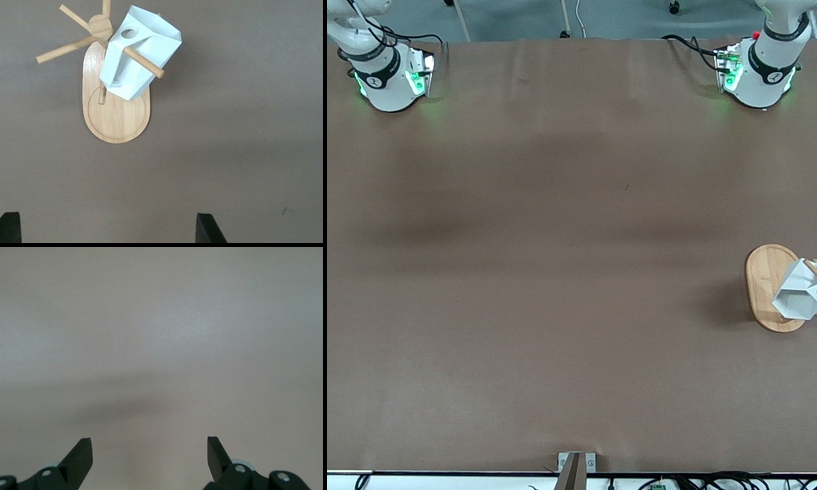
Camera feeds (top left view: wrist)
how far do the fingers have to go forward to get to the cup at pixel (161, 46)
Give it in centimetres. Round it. 21 centimetres.
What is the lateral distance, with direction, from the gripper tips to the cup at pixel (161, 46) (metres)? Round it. Right by 0.05 metres.
